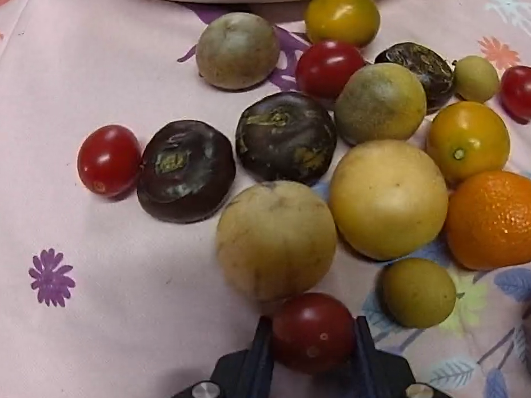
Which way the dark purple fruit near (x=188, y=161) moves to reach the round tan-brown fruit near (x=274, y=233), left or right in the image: right.
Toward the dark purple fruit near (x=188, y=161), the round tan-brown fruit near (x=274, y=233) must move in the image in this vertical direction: up.
